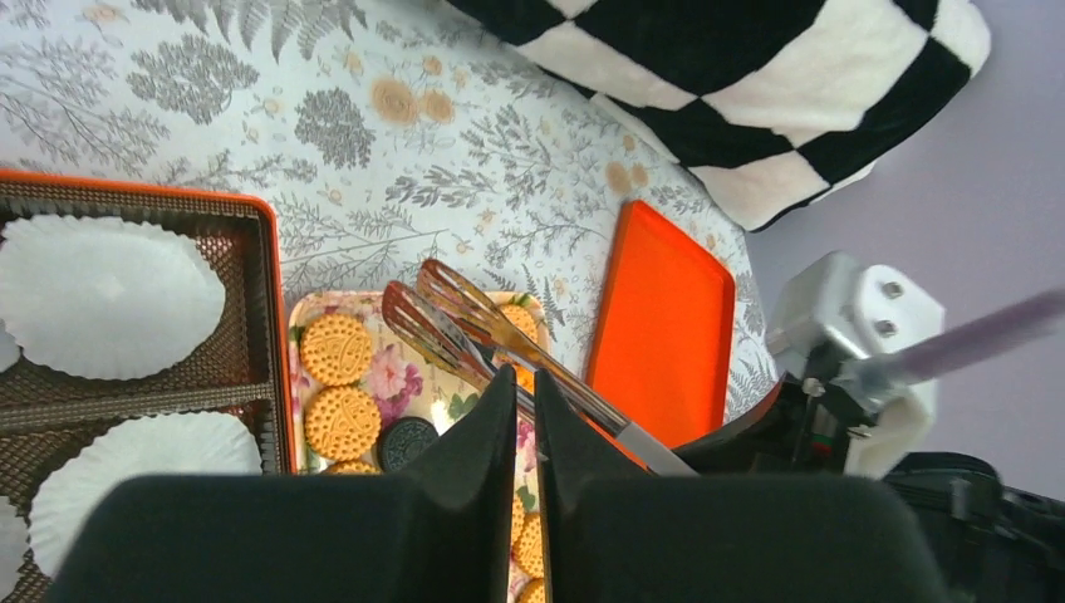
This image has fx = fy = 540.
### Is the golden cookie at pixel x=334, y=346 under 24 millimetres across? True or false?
False.

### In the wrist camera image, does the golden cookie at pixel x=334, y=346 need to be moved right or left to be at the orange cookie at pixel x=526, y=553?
Right.

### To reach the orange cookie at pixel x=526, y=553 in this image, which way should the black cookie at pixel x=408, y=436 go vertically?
Down.

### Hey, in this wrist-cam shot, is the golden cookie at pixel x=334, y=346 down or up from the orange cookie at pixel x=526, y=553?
Up.

